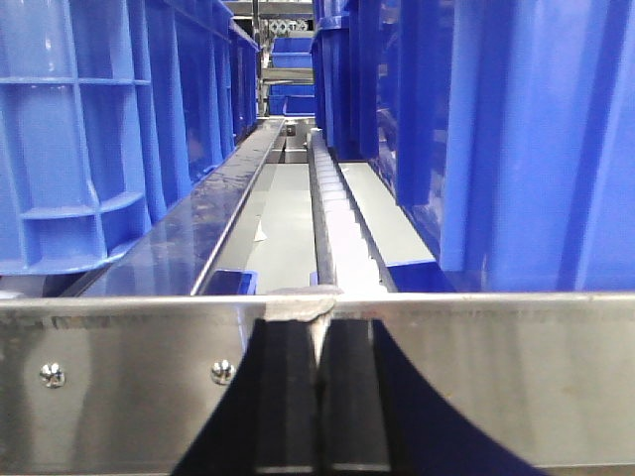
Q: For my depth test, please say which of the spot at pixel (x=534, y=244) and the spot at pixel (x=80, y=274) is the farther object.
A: spot at pixel (x=80, y=274)
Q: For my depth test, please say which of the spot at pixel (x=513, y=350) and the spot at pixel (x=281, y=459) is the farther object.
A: spot at pixel (x=513, y=350)
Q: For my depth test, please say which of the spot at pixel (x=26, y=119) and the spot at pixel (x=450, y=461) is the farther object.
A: spot at pixel (x=26, y=119)
